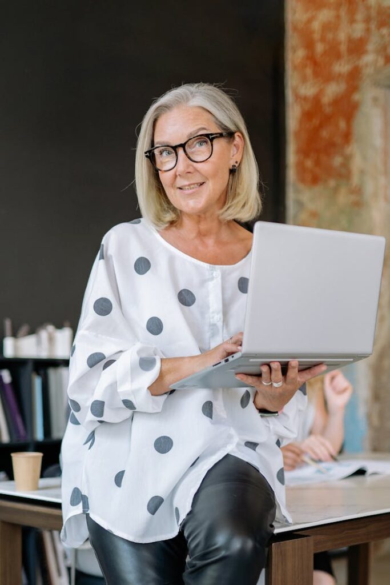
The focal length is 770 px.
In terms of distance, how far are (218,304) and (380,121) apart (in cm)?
408

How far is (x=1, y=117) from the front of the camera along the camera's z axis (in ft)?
12.7

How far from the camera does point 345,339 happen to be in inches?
56.4

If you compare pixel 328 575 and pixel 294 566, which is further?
pixel 328 575

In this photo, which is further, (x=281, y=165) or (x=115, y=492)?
(x=281, y=165)

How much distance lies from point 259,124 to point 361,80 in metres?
0.85

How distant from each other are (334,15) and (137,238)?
4.21 meters

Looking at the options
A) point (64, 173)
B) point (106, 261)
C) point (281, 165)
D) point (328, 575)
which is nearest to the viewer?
point (106, 261)

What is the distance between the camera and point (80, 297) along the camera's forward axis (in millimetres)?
4082

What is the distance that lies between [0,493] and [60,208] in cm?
228

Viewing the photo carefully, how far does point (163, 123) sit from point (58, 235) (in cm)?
239

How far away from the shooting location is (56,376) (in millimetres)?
3572

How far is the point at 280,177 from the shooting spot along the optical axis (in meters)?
5.19

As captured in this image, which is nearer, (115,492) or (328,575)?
(115,492)

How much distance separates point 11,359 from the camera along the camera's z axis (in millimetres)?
3424

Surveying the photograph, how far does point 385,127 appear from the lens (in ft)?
17.5

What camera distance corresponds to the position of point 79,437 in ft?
5.41

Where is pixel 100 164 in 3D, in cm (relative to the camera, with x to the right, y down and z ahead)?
(-52, -71, 423)

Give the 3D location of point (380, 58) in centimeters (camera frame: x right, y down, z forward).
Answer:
(130, -164, 536)

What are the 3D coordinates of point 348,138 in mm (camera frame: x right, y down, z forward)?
(1067, -1069, 5320)

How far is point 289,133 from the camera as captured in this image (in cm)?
517

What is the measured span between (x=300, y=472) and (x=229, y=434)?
1.02 m

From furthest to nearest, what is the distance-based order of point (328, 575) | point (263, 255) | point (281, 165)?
1. point (281, 165)
2. point (328, 575)
3. point (263, 255)
